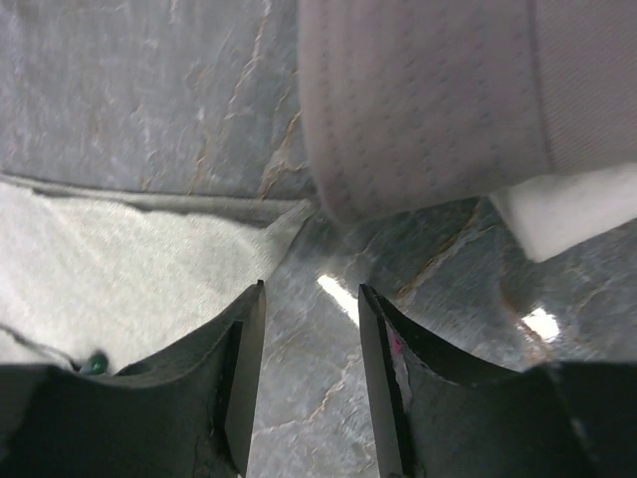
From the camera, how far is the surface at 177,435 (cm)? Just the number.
5.5
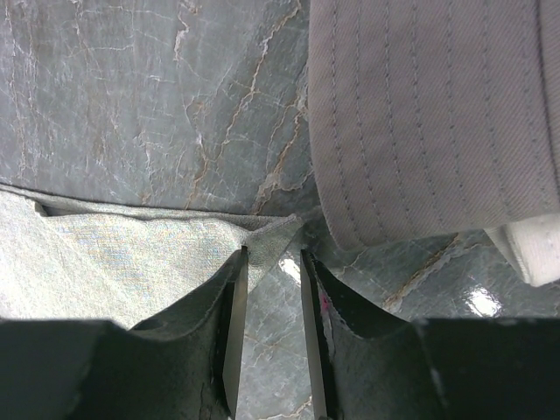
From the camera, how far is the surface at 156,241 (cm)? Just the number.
20.1
